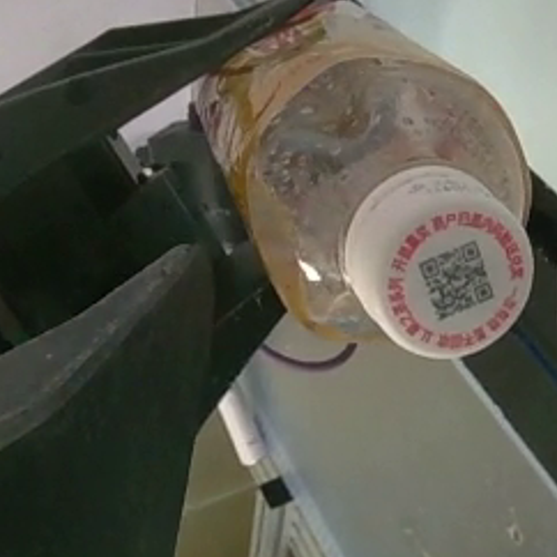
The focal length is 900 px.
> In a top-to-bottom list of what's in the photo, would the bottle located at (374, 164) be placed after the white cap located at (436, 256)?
No.
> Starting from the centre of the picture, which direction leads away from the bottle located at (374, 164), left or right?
Left.
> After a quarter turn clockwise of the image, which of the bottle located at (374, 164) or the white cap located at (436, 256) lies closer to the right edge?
The bottle.
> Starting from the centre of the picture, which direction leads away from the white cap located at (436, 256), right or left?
Left.
